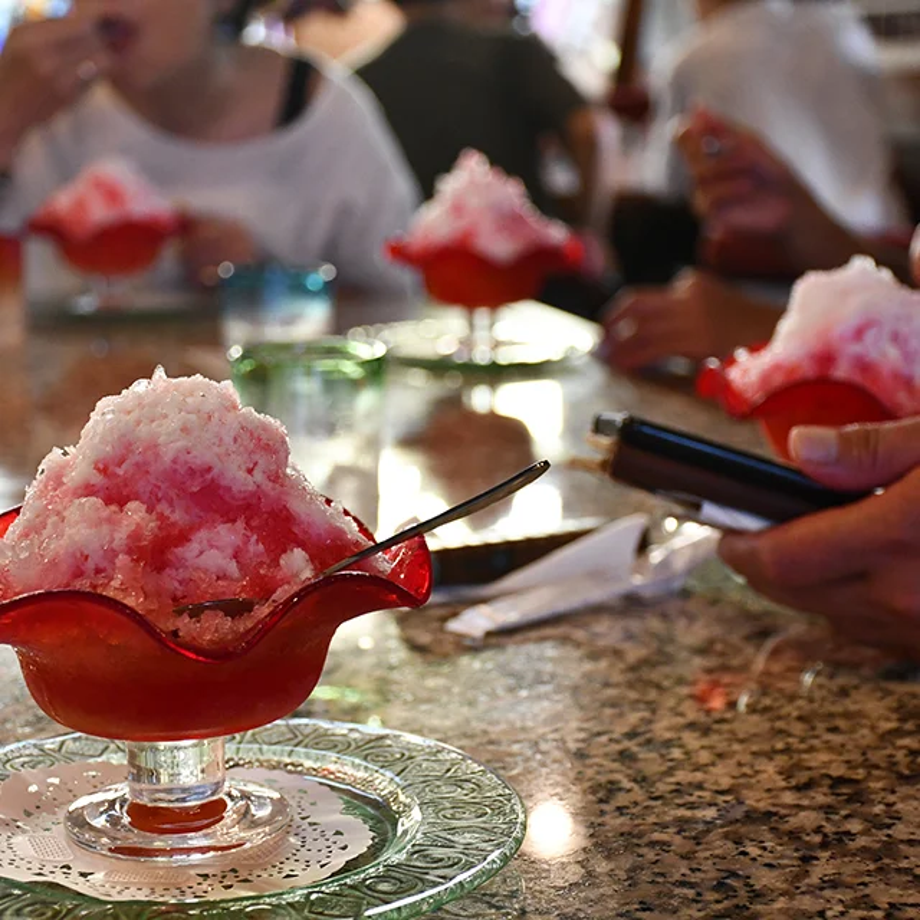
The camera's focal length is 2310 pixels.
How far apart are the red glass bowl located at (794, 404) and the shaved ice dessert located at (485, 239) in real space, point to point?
649 millimetres
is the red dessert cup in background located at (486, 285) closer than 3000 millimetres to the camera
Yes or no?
Yes
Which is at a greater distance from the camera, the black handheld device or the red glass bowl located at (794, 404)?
The red glass bowl
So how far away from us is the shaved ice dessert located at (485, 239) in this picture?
1681 millimetres
